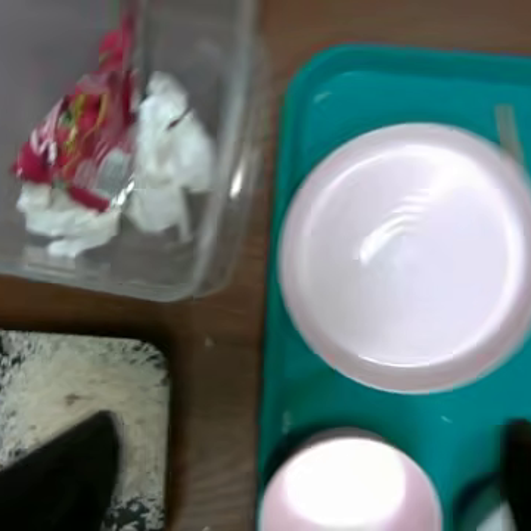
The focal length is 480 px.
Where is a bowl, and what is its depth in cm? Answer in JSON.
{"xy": [418, 245], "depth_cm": 34.6}
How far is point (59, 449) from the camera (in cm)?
7.4
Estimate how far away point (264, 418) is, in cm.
35.1
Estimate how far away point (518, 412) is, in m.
0.362
